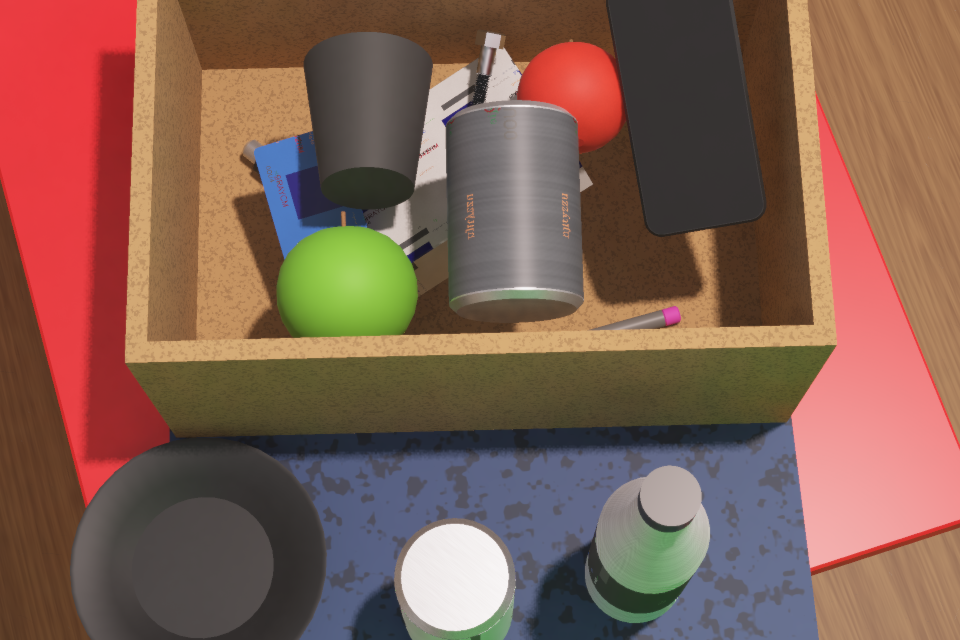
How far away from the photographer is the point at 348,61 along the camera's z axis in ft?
3.419

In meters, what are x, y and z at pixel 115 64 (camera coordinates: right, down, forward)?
(-0.242, -0.169, 1.210)

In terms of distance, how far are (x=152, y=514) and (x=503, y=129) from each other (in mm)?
334

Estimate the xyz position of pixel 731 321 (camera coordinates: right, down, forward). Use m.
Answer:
(0.159, 0.001, 1.153)

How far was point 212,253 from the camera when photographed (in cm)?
116.7

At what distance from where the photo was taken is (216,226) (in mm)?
1173

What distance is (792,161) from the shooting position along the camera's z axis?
3.378ft

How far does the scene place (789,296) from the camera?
1.050 m

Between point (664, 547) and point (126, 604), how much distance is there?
0.351 m

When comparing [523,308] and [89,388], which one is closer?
[523,308]

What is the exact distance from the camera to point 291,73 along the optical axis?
1.204 metres

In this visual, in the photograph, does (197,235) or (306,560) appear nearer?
(306,560)

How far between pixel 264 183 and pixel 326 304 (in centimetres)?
12.6

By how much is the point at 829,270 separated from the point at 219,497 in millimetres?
397

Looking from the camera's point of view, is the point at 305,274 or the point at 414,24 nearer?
the point at 305,274

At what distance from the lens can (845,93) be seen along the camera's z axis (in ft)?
6.221

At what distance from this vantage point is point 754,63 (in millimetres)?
1156
